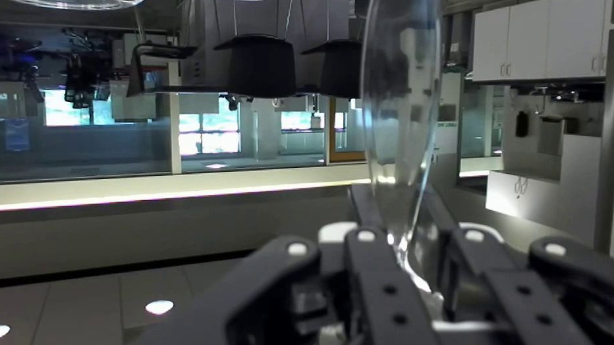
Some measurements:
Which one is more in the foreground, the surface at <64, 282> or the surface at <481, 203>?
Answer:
surface at <64, 282>
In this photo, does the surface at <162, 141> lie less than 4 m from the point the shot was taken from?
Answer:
no
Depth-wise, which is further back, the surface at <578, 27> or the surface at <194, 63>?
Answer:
surface at <578, 27>
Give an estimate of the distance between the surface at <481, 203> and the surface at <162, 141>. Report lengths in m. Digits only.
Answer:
3.74
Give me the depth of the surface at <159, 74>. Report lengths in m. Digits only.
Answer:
3.62
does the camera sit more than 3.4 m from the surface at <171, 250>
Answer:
yes
